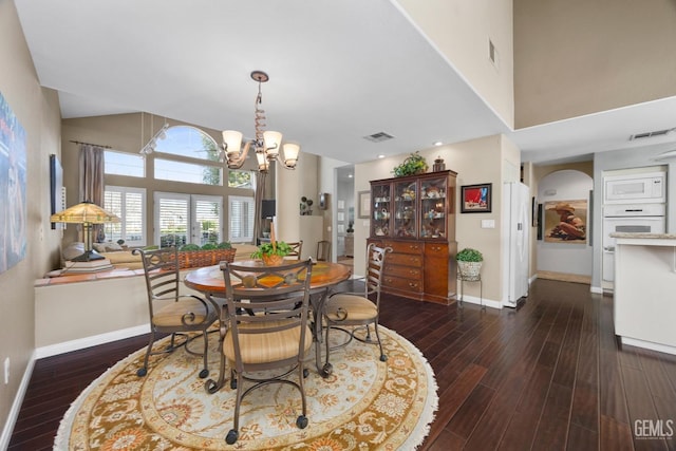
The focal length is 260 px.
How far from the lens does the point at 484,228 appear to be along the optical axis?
401 centimetres

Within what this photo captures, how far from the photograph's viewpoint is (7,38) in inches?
61.2

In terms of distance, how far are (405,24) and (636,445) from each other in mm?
2811

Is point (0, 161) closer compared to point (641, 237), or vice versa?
point (0, 161)

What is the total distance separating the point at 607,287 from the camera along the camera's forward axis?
4492 mm

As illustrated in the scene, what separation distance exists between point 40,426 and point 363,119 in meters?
3.74

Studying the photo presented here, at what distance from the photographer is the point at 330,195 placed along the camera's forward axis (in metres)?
8.26

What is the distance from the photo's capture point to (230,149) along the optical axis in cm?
230

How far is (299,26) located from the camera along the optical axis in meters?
1.78

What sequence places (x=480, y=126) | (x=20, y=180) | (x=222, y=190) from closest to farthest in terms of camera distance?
(x=20, y=180) < (x=480, y=126) < (x=222, y=190)

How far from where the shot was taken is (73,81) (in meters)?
2.48

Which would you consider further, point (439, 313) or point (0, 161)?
point (439, 313)

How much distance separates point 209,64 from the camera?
2215 mm

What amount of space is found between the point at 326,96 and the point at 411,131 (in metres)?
1.53

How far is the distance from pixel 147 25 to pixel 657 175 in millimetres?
6781

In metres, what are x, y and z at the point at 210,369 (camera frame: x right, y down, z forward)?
(-1.04, 1.18, 2.16)

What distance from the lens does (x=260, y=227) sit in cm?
879

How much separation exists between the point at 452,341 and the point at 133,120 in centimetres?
828

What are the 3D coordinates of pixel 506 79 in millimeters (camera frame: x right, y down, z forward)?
(2236, -1934, 3500)

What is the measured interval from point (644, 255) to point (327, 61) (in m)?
3.49

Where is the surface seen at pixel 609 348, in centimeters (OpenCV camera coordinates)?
(265, 119, 257)

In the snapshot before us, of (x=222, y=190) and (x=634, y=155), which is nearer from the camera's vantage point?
(x=634, y=155)

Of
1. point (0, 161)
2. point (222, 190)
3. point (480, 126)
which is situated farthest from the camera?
point (222, 190)
